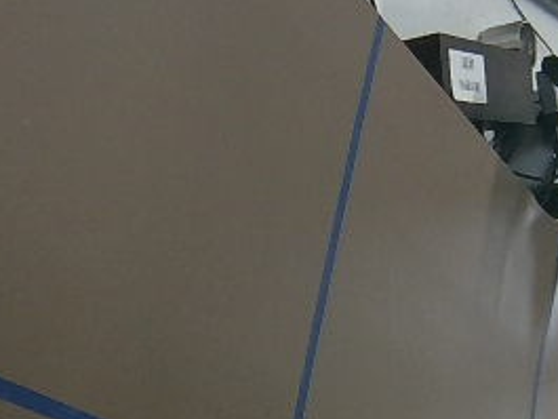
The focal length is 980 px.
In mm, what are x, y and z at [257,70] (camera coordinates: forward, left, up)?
(680, 15, 94)

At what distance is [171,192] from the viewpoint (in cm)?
59.9

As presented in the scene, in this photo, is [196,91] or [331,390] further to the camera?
[331,390]

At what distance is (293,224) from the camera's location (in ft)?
2.284

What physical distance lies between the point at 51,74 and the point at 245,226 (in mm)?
177

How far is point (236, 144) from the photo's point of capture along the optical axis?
654 millimetres

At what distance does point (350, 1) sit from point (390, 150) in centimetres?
12.3

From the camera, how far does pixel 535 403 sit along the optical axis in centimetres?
101.7

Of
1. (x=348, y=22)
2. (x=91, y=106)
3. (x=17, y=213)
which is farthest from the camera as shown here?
(x=348, y=22)

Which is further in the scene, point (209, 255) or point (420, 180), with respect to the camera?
point (420, 180)

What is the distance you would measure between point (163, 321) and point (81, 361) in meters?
0.069

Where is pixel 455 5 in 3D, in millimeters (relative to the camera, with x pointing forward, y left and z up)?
(1164, -203, 232)

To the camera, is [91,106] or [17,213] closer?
[17,213]

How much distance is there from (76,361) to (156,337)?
0.064 metres

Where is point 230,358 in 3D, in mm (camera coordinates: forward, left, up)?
(628, 31, -97)

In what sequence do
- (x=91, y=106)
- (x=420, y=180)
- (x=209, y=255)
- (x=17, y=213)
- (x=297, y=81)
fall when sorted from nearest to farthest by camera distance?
(x=17, y=213) → (x=91, y=106) → (x=209, y=255) → (x=297, y=81) → (x=420, y=180)

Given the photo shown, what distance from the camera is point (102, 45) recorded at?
56.4 centimetres

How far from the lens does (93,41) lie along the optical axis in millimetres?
560

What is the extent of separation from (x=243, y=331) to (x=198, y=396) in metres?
0.061

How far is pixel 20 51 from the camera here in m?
0.516

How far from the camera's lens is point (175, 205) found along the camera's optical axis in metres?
0.601

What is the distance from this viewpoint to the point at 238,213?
25.56 inches

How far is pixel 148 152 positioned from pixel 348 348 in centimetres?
24.6
